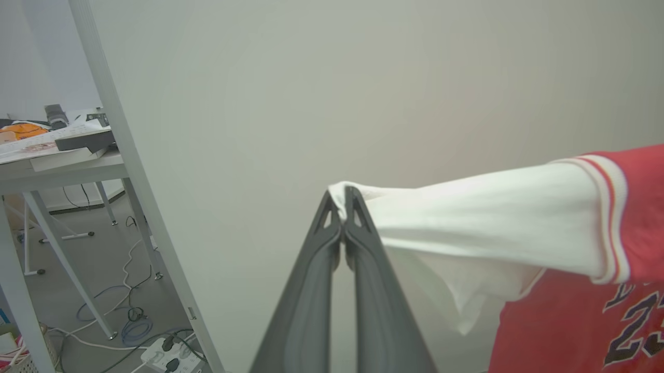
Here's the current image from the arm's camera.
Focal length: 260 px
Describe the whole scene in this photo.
A grey two-fingered gripper is holding the edge of a white piece of fabric, which leads to red fabric with lettering and numbers at the right. Behind it is a large, plain pale surface. On the left, a cluttered table stands on a grey floor with cables and a power strip.
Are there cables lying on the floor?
Yes, several cables are lying on the floor at the left.
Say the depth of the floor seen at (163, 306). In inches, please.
44.2
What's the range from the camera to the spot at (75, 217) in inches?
88.0
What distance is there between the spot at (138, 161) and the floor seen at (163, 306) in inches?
42.6
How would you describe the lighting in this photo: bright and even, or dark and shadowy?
Bright and even
